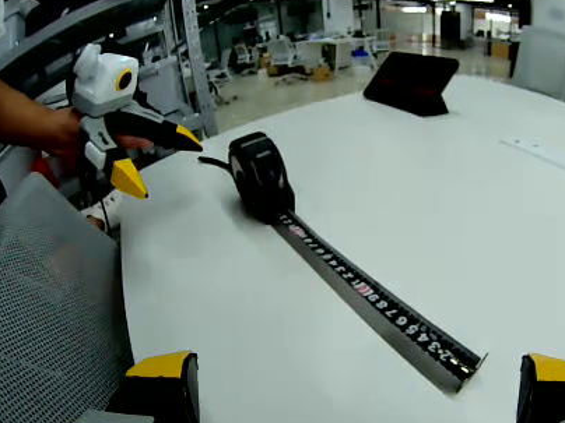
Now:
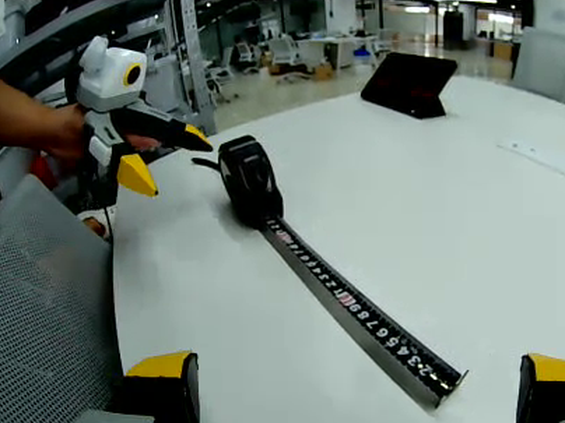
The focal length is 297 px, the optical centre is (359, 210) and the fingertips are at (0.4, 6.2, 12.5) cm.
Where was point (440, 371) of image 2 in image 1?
[460, 355]
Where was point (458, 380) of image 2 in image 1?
[477, 364]
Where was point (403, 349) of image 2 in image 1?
[423, 336]
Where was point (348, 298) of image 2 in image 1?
[366, 288]
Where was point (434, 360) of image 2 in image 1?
[453, 345]
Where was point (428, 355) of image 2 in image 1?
[447, 340]
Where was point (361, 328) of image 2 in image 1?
[380, 317]
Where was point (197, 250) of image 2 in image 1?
[206, 246]
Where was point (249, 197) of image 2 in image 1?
[259, 193]
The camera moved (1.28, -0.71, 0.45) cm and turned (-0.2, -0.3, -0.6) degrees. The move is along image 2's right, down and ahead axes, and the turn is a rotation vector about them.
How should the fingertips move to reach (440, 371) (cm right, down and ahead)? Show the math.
Same point in image 1: (460, 355)
Lens distortion: too large to triangulate
Depth by eye ≈ 15.9 cm
Right of the camera ≈ 5.0 cm
Down from the camera ≈ 9.9 cm
Offset = (right, down, depth) - fingertips = (5.0, 9.9, 15.9) - (0.4, 6.2, 12.5) = (4.6, 3.7, 3.4) cm
Between the fingers? no
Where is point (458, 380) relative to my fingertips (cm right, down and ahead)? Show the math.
Same point in image 1: (477, 364)
Lens distortion: too large to triangulate
Depth by eye ≈ 15.2 cm
Right of the camera ≈ 6.0 cm
Down from the camera ≈ 10.3 cm
Offset = (right, down, depth) - fingertips = (6.0, 10.3, 15.2) - (0.4, 6.2, 12.5) = (5.6, 4.1, 2.7) cm
Between the fingers? no
